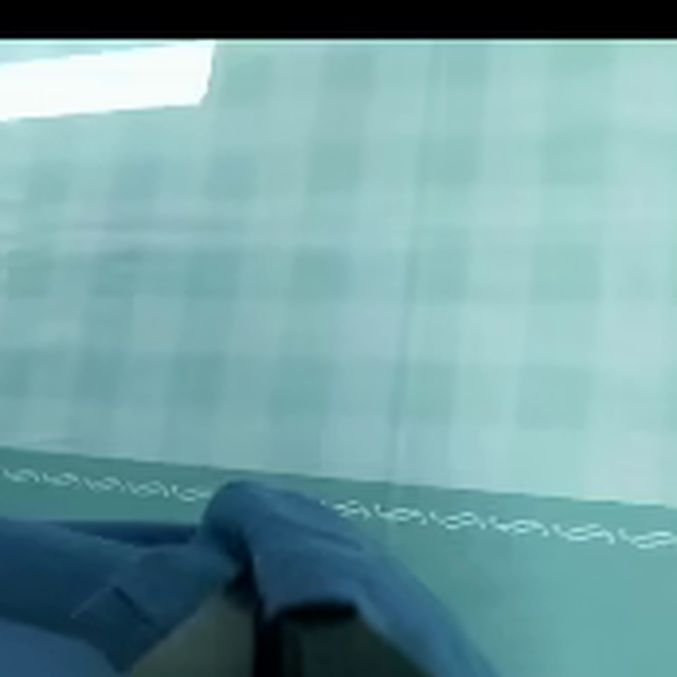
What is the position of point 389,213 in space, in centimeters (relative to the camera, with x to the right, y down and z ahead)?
(3.3, -8.3, 61.1)

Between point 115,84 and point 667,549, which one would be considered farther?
point 115,84

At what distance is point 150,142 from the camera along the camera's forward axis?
0.682 metres

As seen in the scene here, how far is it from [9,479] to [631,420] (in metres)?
0.421

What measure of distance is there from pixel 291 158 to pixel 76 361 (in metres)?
0.212

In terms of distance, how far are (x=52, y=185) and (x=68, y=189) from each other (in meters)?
0.015

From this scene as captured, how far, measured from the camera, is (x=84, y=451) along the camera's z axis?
2.024 ft

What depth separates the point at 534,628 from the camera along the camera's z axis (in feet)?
1.637

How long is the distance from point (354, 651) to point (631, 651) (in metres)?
0.393

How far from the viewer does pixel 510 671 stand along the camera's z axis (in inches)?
19.56

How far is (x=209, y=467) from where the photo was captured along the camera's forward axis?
1.928 feet

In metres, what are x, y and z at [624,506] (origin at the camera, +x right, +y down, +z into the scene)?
(0.159, 0.095, 0.511)

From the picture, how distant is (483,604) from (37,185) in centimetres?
46.0

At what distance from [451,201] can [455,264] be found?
1.72 inches

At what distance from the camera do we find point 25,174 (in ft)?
2.320

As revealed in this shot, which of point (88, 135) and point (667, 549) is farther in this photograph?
point (88, 135)

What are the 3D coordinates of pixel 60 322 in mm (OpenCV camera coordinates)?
(-206, -12, 655)

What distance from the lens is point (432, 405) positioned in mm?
559

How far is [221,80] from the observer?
2.237 ft

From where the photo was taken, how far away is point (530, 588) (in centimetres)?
50.6
